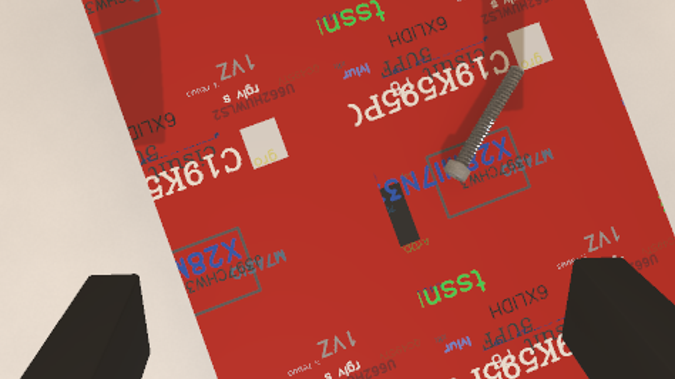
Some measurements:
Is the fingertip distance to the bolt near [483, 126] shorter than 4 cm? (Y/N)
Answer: N
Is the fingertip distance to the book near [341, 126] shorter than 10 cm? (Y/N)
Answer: Y
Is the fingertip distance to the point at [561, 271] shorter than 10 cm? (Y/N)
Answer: Y
